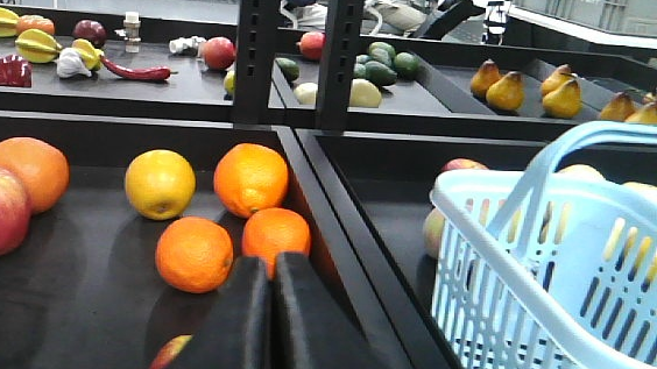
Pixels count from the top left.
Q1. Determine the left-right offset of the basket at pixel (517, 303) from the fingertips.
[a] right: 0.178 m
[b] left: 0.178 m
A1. a

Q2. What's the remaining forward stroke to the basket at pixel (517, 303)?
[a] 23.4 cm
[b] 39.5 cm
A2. a

